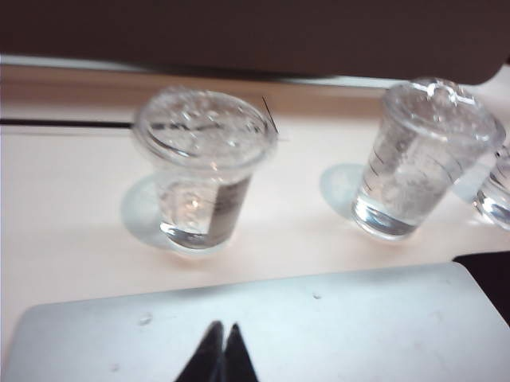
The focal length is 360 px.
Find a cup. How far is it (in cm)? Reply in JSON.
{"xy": [202, 170], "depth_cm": 22.1}
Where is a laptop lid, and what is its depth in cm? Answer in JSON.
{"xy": [255, 325], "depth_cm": 23.3}
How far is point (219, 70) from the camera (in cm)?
52.7
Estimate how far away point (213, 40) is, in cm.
49.0
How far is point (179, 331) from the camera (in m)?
0.22
